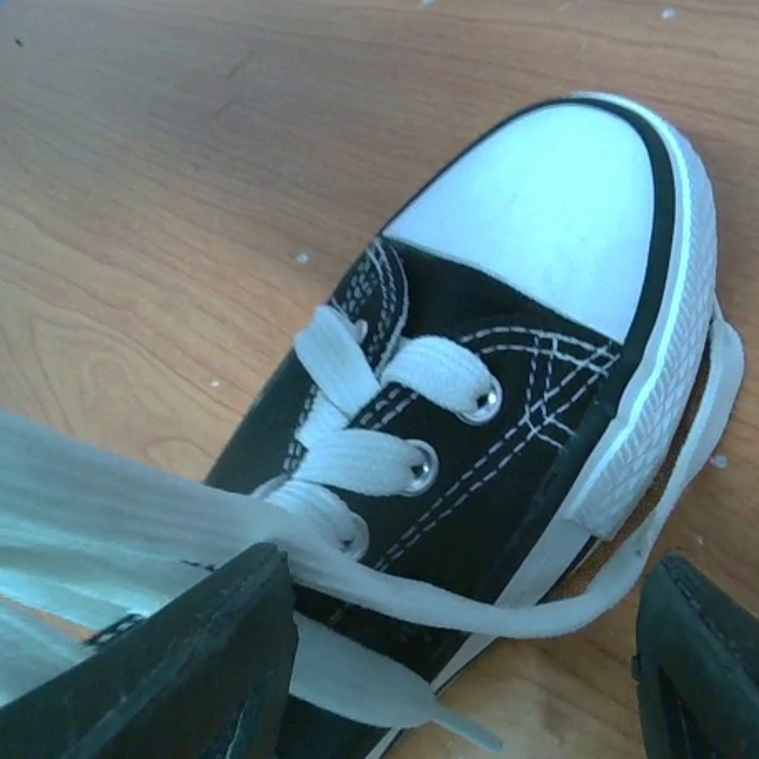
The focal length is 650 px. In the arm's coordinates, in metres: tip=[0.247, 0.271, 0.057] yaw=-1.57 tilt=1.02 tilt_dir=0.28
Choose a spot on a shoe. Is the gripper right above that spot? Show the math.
Shoe: pixel (468, 421)
Where the gripper would land: (512, 606)
Offset right in the picture ≈ -0.002 m
Offset up in the picture ≈ 0.029 m
Picture right, in the arm's axes = (cos(yaw), sin(yaw)) = (cos(-1.57), sin(-1.57)) = (0.001, -1.000)
Picture up, in the arm's axes = (-sin(yaw), cos(yaw)) = (1.000, 0.001)
Move = offset right · picture right + offset up · picture up = -0.002 · (0.001, -1.000) + 0.029 · (1.000, 0.001) = (0.029, 0.002) m
Target = tip + move = (0.247, 0.271) + (0.029, 0.002) = (0.276, 0.273) m
Length of the move = √(0.029² + 0.002²) = 0.029 m
Lined up (within 0.02 m)? 0.029 ≥ 0.02, so no
